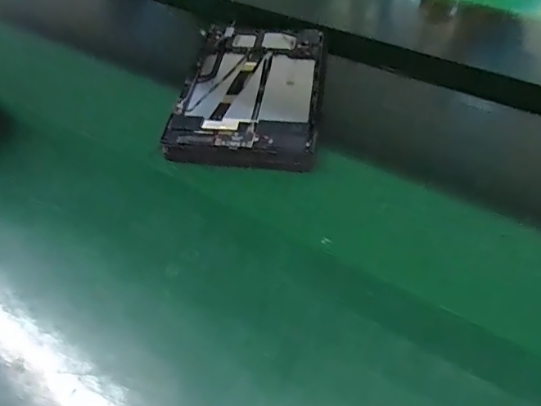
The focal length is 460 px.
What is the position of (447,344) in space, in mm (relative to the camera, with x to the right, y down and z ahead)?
(127, 101, 330)

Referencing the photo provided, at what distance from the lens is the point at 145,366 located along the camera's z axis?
330 millimetres

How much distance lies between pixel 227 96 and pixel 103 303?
26.1cm

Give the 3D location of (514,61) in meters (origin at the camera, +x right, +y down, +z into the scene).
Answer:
(0.597, -0.346, 1.128)

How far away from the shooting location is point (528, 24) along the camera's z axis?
1071 millimetres

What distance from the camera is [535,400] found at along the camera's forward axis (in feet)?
0.99

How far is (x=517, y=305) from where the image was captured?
34.9cm

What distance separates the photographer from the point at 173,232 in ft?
1.33

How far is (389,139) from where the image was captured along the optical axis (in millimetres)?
630

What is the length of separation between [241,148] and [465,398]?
0.922ft

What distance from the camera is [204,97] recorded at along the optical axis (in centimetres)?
51.0

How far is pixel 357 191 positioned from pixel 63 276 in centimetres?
27.0

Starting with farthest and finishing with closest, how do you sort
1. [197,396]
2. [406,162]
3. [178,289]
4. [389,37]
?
[389,37], [406,162], [178,289], [197,396]

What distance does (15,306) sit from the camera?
0.36m

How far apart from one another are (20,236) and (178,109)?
0.20 m

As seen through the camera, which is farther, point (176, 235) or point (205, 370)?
point (176, 235)

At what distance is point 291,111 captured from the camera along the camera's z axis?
483 mm

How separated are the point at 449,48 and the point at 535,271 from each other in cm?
94.6

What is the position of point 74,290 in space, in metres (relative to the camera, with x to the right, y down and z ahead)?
(-0.160, 0.071, 0.376)

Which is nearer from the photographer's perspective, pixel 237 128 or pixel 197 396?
pixel 197 396

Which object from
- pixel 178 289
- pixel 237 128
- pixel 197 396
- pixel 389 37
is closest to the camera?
pixel 197 396

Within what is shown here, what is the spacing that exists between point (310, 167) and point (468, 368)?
0.22 metres

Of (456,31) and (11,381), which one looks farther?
(456,31)
